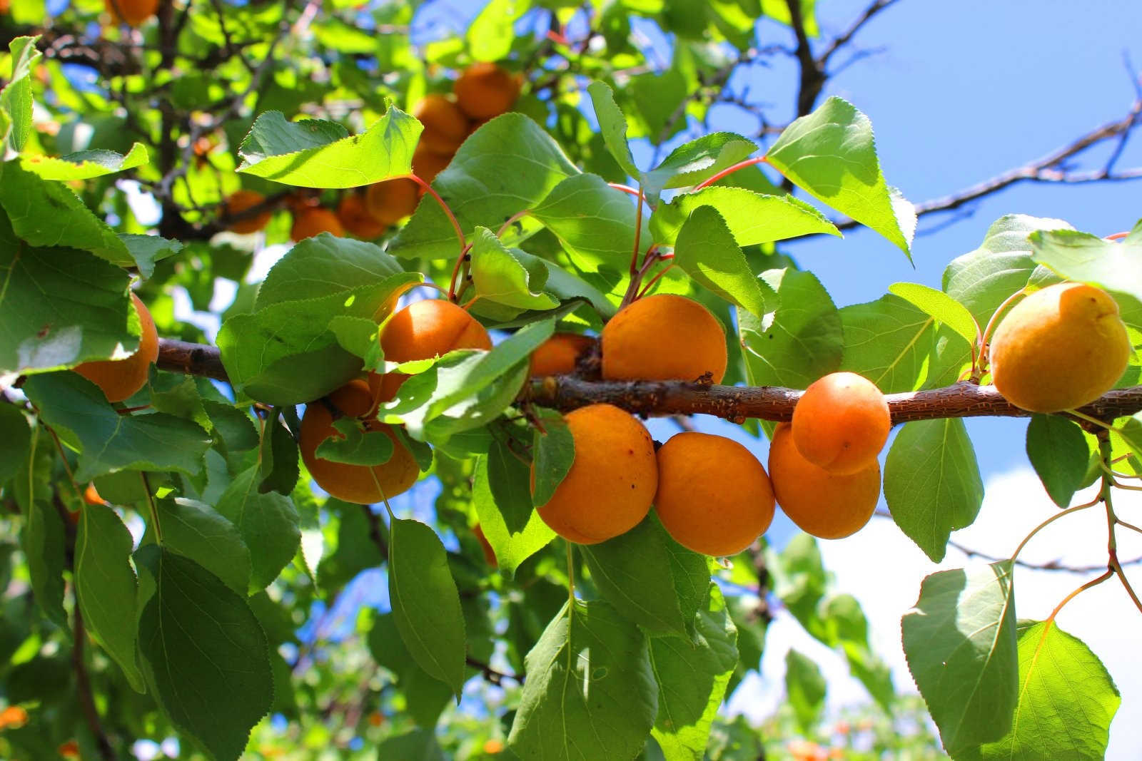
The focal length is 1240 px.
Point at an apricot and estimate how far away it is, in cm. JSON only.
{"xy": [603, 477], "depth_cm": 39.5}
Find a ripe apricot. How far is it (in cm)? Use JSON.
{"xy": [1060, 348], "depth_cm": 37.5}
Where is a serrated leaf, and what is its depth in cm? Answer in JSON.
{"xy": [108, 587], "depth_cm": 46.2}
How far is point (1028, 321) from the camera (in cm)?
38.4
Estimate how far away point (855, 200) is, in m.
0.431
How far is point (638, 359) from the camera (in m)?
0.432
